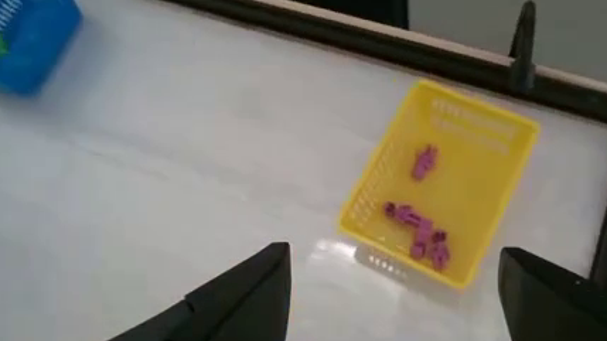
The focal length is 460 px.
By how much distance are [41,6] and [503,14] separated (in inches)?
49.34

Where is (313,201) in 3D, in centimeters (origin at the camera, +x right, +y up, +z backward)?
(1.0, -2.8, -40.8)

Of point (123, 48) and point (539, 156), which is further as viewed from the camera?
point (123, 48)

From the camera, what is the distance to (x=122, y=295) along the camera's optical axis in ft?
1.37

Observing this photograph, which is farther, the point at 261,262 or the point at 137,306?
the point at 137,306

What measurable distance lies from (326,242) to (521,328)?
11.96 inches

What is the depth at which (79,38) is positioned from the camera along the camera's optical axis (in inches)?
22.65

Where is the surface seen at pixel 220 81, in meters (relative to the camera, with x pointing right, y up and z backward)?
(-0.085, 0.093, -0.491)

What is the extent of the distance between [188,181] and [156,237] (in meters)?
0.06

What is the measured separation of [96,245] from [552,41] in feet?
4.34

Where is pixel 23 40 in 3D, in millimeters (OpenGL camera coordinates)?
(-307, 143, -544)

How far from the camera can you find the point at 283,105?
1.506 feet

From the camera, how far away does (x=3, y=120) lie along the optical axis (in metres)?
0.55

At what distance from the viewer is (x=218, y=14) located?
539 mm

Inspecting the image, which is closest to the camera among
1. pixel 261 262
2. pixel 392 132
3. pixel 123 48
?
pixel 261 262

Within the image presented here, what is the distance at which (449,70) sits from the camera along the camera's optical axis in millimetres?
442

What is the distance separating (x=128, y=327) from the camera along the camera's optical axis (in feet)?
1.33

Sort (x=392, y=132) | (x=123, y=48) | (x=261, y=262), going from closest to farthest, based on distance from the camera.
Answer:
1. (x=261, y=262)
2. (x=392, y=132)
3. (x=123, y=48)

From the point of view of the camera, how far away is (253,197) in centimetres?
42.4

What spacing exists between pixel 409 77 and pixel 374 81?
0.04 m

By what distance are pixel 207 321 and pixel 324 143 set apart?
36.9 centimetres

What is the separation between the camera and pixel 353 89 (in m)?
0.45

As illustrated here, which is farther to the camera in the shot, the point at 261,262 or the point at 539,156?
the point at 539,156
